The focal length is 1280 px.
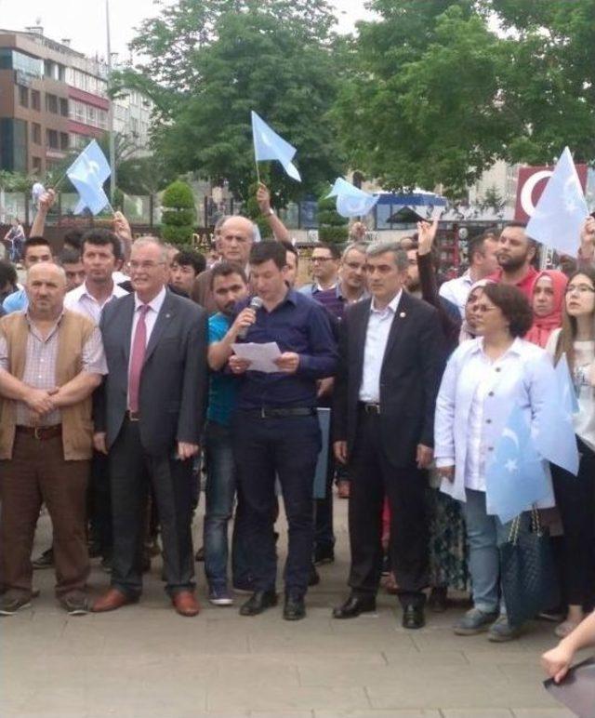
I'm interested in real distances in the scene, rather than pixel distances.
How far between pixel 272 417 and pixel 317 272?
7.94 feet

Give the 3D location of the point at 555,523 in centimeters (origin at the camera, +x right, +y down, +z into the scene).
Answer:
(138, 88, 687)

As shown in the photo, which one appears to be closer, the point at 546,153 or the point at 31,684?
the point at 31,684

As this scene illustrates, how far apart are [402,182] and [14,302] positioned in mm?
29966

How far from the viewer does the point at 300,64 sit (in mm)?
50719

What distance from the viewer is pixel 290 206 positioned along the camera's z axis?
5584 centimetres

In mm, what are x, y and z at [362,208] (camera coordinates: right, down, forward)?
(788, -1831, 15664)

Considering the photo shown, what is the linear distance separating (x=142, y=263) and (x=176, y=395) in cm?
79

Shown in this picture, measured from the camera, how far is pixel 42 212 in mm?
10320

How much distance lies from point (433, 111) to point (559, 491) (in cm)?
2894

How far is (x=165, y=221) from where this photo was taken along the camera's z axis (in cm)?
3472

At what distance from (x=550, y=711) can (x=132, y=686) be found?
1907mm

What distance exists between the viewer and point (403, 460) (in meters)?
7.04

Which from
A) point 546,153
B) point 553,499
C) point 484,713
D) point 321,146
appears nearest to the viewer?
point 484,713

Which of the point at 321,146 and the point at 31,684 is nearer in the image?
the point at 31,684

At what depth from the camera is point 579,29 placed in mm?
31609

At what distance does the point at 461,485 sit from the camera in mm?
6824

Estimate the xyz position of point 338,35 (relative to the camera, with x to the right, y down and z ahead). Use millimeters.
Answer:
(1624, -12678, 50406)

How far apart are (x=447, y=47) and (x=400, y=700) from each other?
29542 mm

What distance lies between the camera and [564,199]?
26.1ft

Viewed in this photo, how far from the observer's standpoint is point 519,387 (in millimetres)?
6680

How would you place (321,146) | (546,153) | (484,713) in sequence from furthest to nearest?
(321,146)
(546,153)
(484,713)

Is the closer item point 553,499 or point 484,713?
point 484,713
